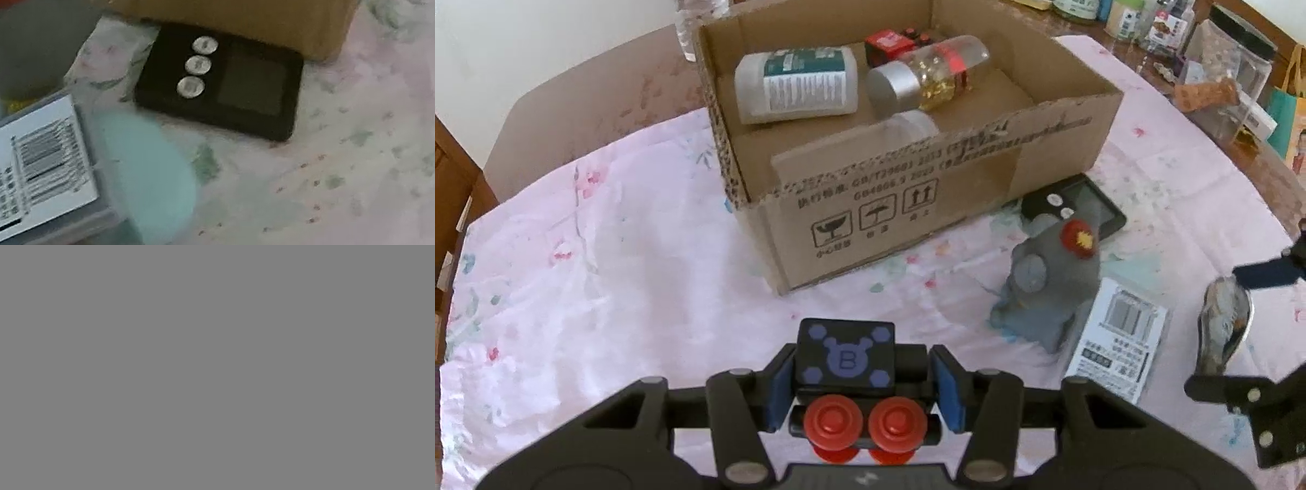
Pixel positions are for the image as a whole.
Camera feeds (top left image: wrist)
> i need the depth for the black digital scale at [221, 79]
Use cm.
Somewhere near 22.8 cm.
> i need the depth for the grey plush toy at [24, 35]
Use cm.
Somewhere near 16.9 cm.
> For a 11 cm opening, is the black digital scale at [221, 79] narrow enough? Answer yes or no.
Yes.
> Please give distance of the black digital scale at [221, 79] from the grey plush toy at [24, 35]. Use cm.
Straight line: 9.1 cm.
